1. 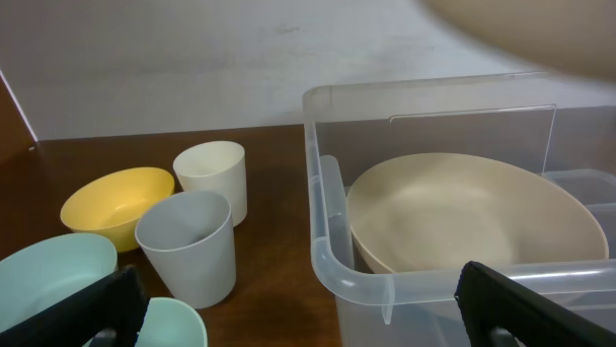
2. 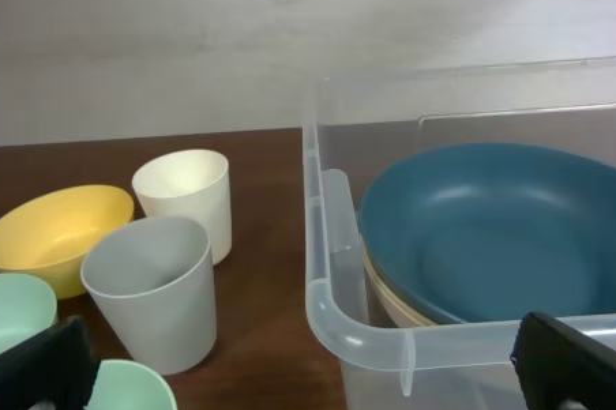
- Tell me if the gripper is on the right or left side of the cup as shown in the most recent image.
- Right
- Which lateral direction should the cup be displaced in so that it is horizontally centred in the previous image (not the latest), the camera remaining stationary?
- Right
